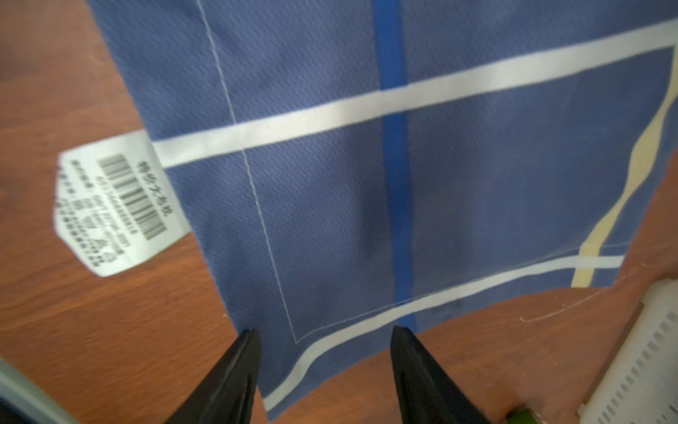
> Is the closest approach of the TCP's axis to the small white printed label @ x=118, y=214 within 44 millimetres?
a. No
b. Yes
a.
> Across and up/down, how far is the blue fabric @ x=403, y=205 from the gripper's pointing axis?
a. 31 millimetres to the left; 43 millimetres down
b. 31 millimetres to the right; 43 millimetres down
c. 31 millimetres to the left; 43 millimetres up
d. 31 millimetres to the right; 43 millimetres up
d.
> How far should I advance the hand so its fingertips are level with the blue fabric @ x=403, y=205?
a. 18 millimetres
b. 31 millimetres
b.
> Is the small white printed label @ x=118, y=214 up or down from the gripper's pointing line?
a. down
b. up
b.
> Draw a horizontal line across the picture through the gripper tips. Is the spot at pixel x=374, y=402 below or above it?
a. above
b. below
b.
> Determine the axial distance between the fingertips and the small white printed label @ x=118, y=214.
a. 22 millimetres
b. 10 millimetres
b.
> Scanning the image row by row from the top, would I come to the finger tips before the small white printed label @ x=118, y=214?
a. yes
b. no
b.
